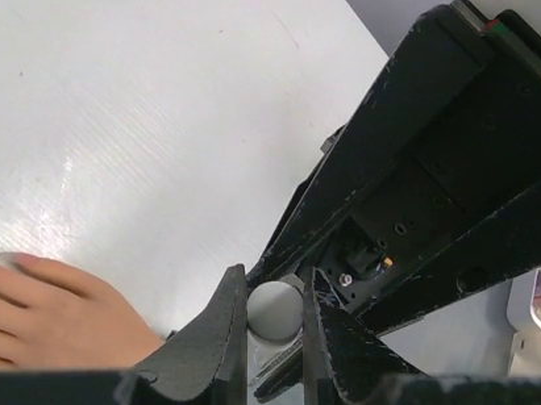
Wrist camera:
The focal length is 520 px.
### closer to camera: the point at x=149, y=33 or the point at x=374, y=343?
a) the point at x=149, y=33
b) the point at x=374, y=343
b

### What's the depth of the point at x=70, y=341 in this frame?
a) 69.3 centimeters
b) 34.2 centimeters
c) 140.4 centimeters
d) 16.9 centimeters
b

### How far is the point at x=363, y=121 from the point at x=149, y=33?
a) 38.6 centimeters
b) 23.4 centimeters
a

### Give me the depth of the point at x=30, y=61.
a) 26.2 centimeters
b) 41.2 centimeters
b

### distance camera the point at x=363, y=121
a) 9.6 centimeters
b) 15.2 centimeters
b

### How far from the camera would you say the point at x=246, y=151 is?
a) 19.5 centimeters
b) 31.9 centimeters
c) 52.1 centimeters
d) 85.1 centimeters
c

